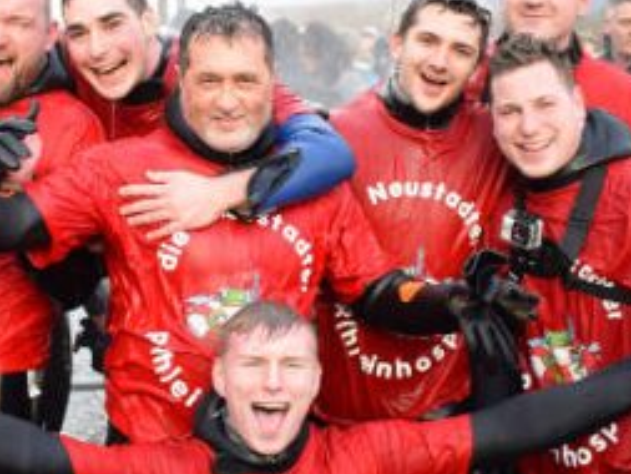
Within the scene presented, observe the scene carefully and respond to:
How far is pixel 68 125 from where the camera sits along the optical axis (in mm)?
2958

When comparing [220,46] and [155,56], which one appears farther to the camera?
[155,56]

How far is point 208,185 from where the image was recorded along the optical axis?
2.51 m

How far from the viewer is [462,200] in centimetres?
301

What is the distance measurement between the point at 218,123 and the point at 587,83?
4.16 ft

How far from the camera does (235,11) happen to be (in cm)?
263

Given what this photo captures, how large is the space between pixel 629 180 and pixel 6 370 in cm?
163

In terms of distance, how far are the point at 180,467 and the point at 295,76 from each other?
692 centimetres

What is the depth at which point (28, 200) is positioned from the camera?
252 centimetres

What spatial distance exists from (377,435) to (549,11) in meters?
1.56

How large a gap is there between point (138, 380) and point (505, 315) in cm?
87

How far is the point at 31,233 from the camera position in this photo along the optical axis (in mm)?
2517

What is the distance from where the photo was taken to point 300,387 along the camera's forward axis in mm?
2303

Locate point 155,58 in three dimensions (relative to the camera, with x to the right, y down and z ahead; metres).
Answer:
(-0.48, -0.54, 3.28)

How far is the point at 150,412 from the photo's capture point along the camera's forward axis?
2571mm

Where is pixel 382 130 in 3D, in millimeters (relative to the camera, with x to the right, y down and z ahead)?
(180, -293, 3064)

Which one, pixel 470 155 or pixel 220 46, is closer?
pixel 220 46

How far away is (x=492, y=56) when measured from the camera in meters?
2.95

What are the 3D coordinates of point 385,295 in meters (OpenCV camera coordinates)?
(0.16, 0.14, 2.66)

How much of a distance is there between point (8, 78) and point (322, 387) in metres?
1.22

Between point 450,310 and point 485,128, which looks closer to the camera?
point 450,310
